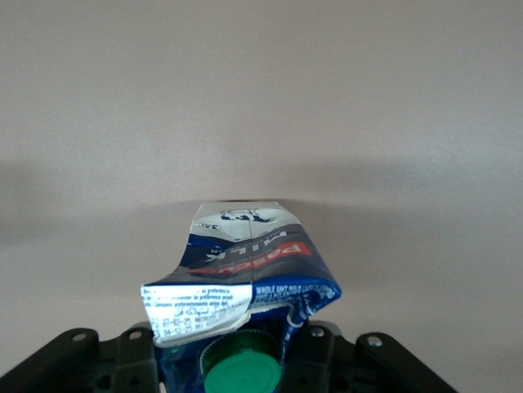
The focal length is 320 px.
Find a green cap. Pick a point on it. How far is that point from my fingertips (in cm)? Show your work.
Where the fingertips would meet: at (244, 320), depth ≈ 16.4 cm
Green cap: at (239, 363), depth ≈ 10.9 cm
Forward = object depth − fingertip depth = 10.9 − 16.4 = -5.5 cm
Right of the fingertips ≈ 0.2 cm
Down from the fingertips ≈ -0.6 cm
Straight-line distance = √(forward² + right² + down²) = √((-5.5)² + 0.2² + (-0.6)²) = 5.5 cm
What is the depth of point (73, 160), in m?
0.325
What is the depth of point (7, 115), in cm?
31.9
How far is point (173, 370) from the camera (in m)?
0.090
